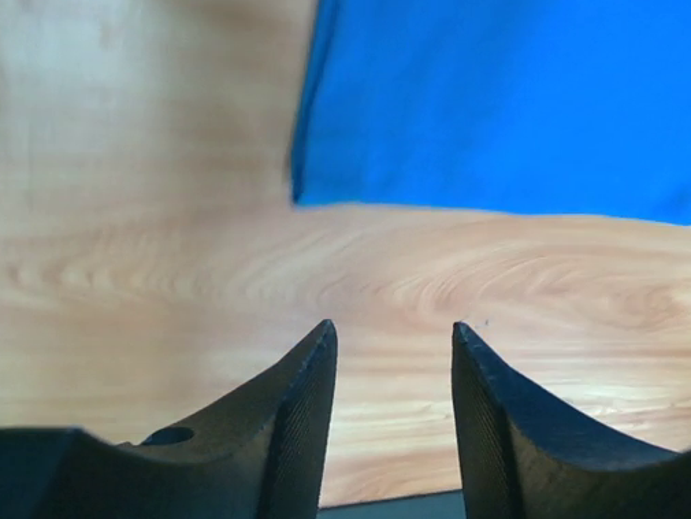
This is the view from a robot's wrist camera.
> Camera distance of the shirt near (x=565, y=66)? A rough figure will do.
Maybe 7 inches.
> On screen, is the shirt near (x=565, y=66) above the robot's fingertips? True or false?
True.
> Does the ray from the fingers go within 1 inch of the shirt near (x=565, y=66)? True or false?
False.
